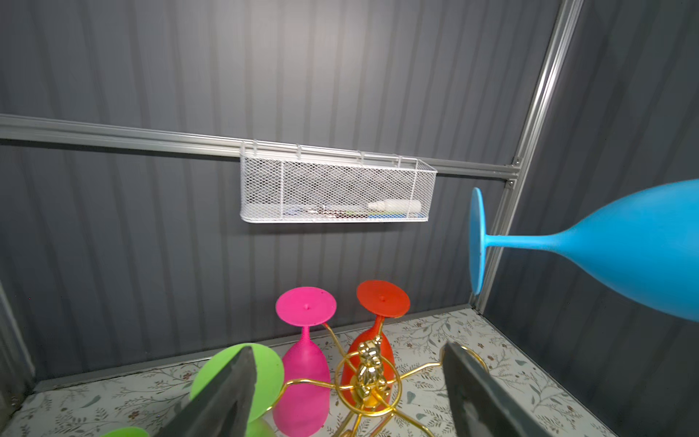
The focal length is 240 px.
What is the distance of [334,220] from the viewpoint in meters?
0.467

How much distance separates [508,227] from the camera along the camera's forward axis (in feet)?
2.600

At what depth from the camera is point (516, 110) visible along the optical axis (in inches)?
27.40

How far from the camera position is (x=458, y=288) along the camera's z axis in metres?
0.871

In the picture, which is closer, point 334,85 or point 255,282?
point 334,85

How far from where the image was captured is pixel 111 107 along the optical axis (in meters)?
0.409

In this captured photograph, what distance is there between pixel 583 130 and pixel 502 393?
2.647ft

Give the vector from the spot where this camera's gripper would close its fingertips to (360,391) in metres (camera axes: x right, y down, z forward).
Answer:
(0.010, 0.101, 0.136)

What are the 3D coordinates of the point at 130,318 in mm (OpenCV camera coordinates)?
(-475, 201, 529)

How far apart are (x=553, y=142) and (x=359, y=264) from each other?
24.50 inches

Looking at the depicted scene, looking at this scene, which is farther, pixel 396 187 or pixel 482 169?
pixel 482 169

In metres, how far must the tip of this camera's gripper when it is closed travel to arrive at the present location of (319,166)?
0.372

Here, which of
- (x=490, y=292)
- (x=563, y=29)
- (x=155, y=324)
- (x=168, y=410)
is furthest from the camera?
(x=490, y=292)

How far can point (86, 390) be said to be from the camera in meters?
0.480

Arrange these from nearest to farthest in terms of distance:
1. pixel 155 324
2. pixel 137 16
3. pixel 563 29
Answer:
1. pixel 137 16
2. pixel 155 324
3. pixel 563 29

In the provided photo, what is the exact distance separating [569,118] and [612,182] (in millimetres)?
184

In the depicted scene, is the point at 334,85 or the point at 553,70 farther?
the point at 553,70

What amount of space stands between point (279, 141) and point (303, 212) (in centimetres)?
15.7

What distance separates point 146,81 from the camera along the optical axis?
0.412 m

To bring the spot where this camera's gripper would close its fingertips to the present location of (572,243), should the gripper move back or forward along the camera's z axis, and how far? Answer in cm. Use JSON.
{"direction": "forward", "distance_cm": 8.1}

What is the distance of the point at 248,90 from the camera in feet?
1.522

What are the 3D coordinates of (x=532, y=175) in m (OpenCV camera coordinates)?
(0.542, -0.121, 0.727)

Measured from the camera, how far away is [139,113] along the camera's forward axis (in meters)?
0.424

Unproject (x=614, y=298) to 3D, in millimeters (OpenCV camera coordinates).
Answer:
(606, 170, 560)

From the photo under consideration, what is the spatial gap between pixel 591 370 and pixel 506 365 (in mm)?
186

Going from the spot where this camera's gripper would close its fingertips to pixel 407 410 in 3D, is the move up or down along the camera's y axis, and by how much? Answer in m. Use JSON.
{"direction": "down", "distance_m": 0.327}

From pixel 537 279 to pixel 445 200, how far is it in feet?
1.131
